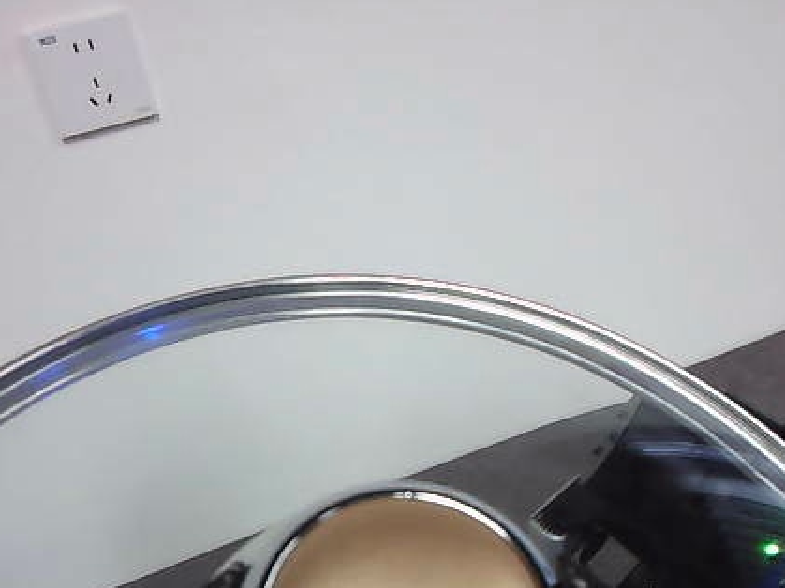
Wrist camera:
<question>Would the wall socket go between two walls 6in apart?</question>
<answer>Yes.</answer>
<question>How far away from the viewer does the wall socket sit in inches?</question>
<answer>The wall socket sits 28.1in from the camera.</answer>
